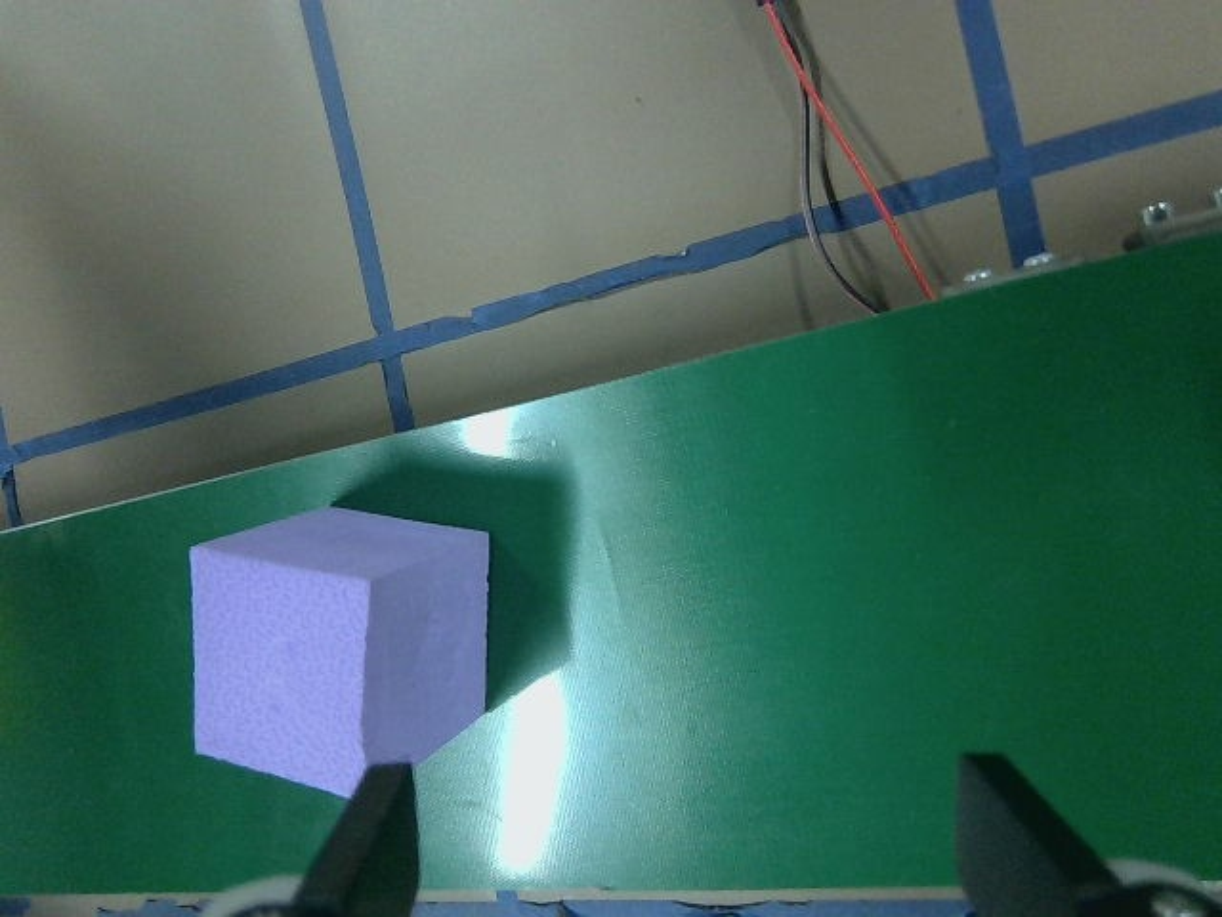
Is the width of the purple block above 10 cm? No
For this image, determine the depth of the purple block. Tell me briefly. The camera is separated from the purple block by 23.1 cm.
